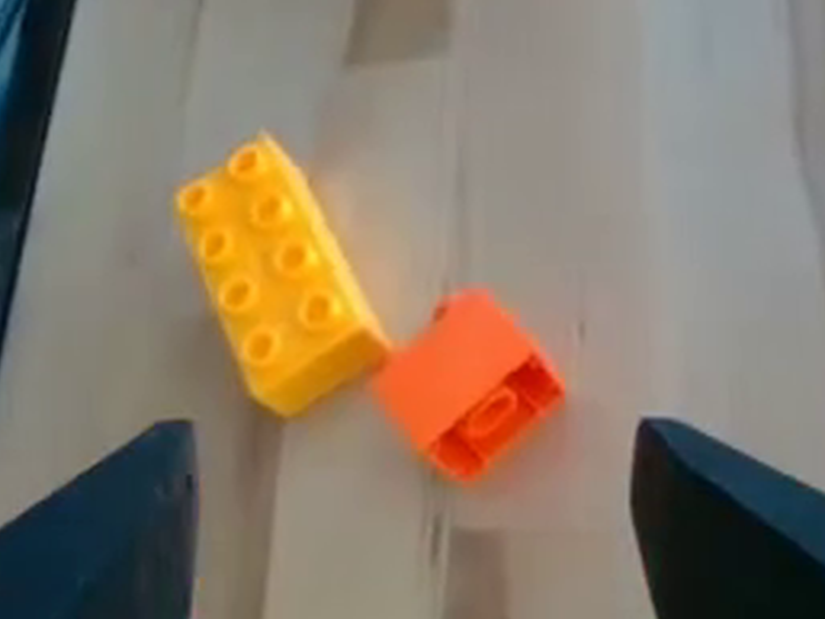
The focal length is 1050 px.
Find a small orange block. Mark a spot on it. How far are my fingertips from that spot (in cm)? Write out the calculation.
Where the fingertips would meet: at (429, 464), depth ≈ 10.9 cm
Small orange block: at (470, 389), depth ≈ 20.9 cm
Forward = object depth − fingertip depth = 20.9 − 10.9 = 10.0 cm
Right of the fingertips ≈ 1.8 cm
Down from the fingertips ≈ 0.2 cm
Straight-line distance = √(forward² + right² + down²) = √(10.0² + 1.8² + 0.2²) = 10.2 cm
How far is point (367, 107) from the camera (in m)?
0.287
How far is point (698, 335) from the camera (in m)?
0.227
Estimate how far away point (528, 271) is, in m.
0.249
